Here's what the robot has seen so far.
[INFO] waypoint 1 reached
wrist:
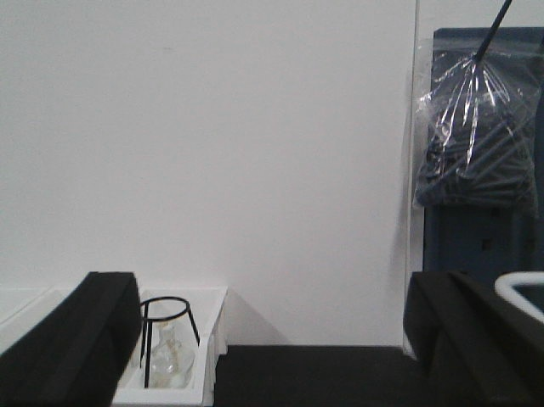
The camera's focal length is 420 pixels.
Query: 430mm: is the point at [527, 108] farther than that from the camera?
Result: Yes.
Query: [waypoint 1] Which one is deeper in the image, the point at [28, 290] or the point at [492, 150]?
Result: The point at [28, 290].
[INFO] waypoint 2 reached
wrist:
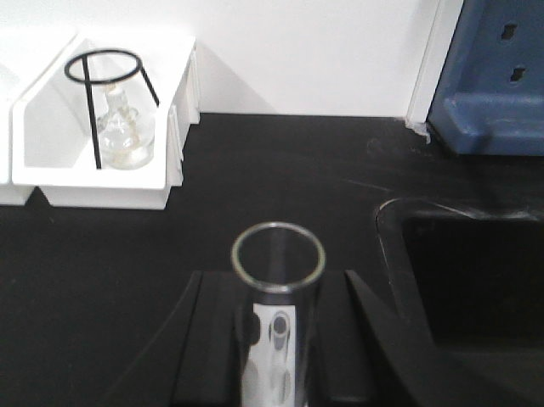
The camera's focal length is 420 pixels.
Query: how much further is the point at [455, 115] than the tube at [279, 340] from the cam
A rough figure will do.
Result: About 460mm.
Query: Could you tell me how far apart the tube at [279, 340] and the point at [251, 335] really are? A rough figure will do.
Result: About 7mm.
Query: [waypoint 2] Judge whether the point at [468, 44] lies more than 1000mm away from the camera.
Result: No.
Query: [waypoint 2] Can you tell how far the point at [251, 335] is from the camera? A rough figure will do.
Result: About 96mm.
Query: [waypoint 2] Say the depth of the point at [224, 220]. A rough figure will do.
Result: About 471mm.
